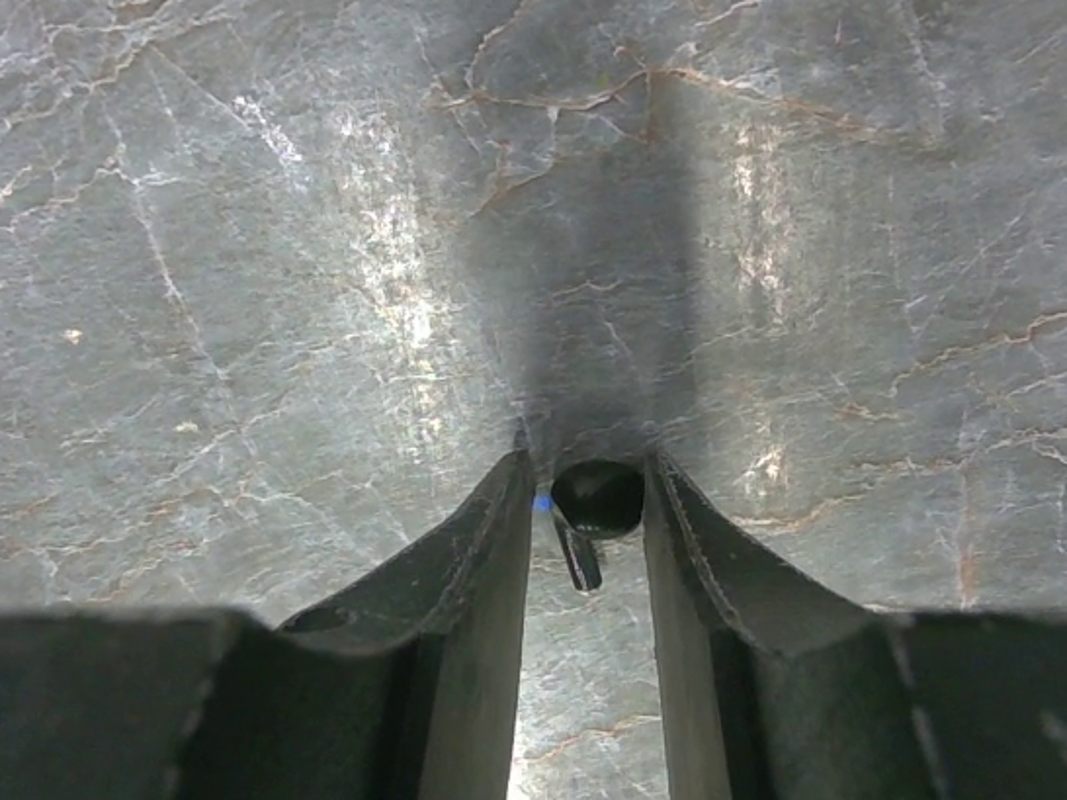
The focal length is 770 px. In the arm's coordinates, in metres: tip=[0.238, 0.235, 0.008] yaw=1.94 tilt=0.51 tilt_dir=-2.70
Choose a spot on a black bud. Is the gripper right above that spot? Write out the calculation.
Black bud: pixel (600, 497)
Going straight down, the gripper lands at: (586, 470)
Error right in the picture ≈ 0.003 m
Error up in the picture ≈ -0.006 m
Picture right, in the arm's axes = (cos(yaw), sin(yaw)) = (cos(1.94), sin(1.94)) = (-0.361, 0.933)
Picture up, in the arm's axes = (-sin(yaw), cos(yaw)) = (-0.933, -0.361)
Move = error right * picture right + error up * picture up = 0.003 * (-0.361, 0.933) + (-0.006) * (-0.933, -0.361) = (0.005, 0.005) m
New position = tip + move = (0.238, 0.235) + (0.005, 0.005) = (0.243, 0.240) m
Length of the move = sqrt(0.005^2 + 0.005^2) = 0.007 m
Lined up (within 0.02 m)? 0.007 < 0.02, so yes
